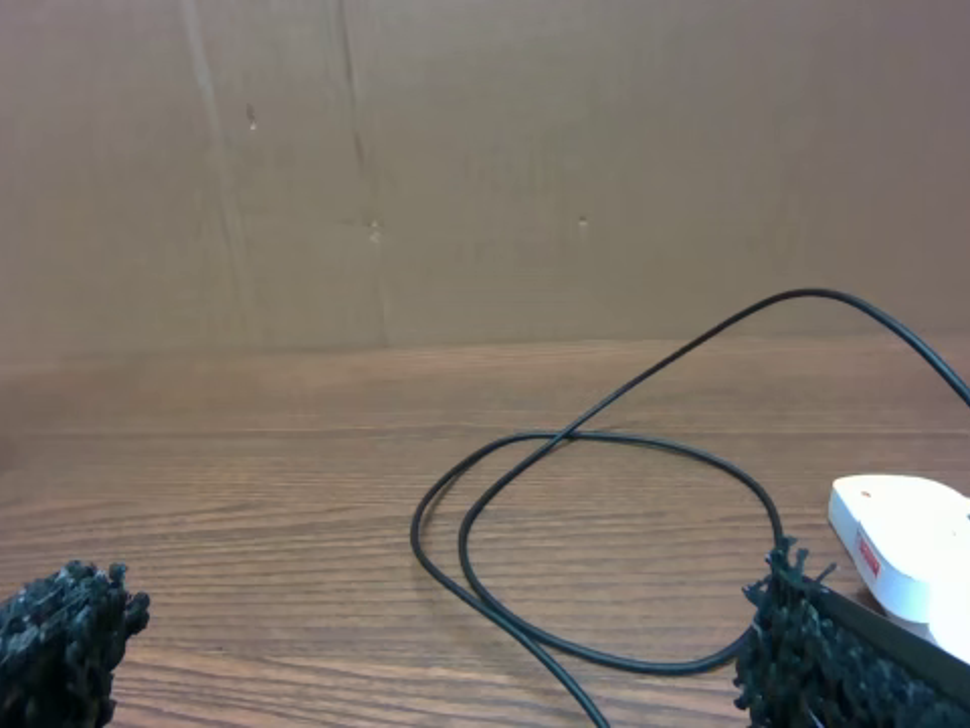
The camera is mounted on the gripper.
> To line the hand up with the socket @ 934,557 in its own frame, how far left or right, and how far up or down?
right by 8.1 inches and down by 4.6 inches
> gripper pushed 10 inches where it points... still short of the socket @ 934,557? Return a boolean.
false
